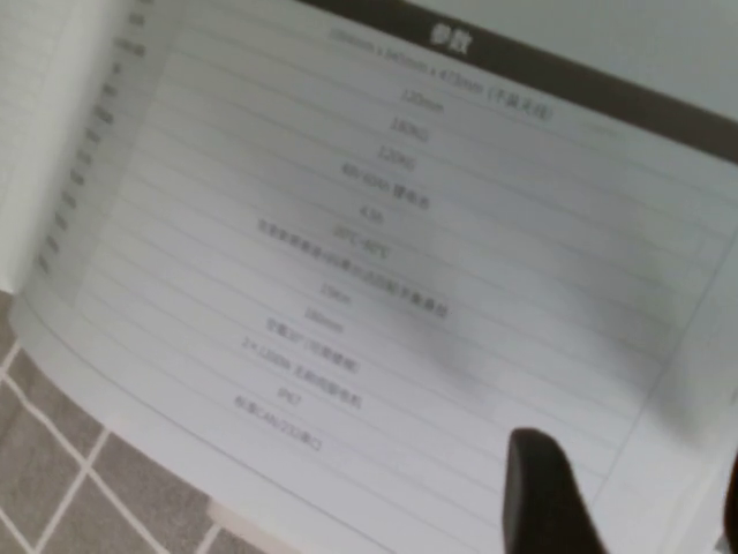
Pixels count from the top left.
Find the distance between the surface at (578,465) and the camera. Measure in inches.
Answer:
about 6 inches
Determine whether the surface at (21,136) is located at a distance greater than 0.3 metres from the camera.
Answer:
no
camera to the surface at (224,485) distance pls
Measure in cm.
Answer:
about 18 centimetres
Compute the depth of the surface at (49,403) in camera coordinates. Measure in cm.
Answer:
about 23 centimetres
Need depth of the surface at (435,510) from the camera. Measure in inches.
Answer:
about 6 inches
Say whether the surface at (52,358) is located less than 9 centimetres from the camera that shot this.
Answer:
no
